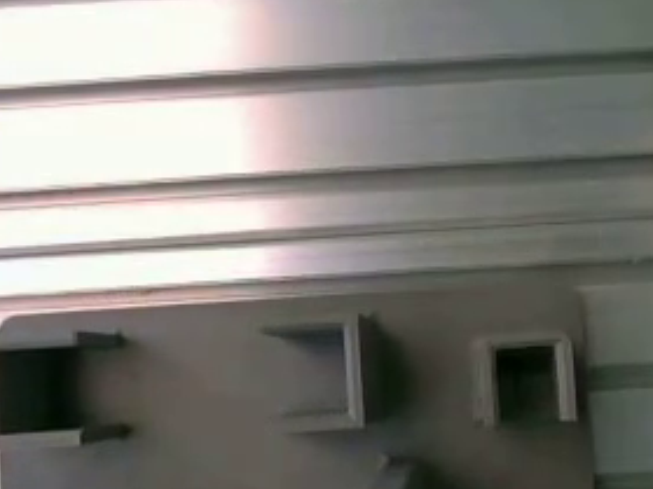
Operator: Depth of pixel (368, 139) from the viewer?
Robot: Approximately 14.1 inches.
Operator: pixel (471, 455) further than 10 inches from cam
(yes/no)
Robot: Yes.
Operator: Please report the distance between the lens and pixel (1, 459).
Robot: Approximately 14.1 inches.
